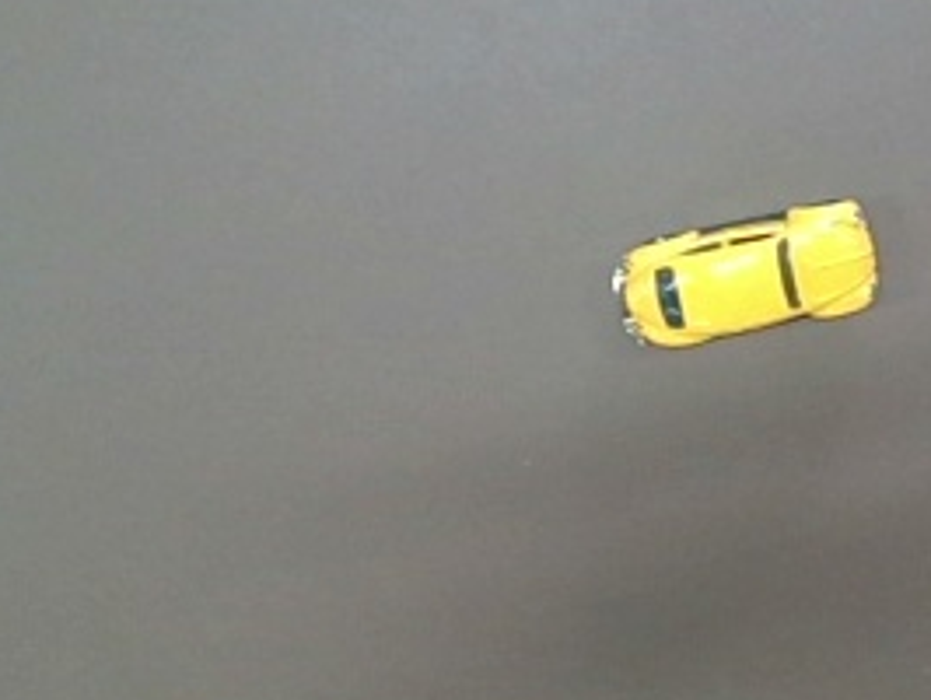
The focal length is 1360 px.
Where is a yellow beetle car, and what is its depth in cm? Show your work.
Pixel: (750, 274)
Opposite edges: (620, 300), (874, 251)
Apparent size = sqrt((874 - 620)^2 + (300 - 251)^2) = 259 px
True size: about 10.6 cm
Depth = focal length * true size / apparent size = 1360 * 10.6 / 259 = 55.7 cm
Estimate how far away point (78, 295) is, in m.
0.595
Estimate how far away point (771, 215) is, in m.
0.581
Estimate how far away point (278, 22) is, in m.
0.578
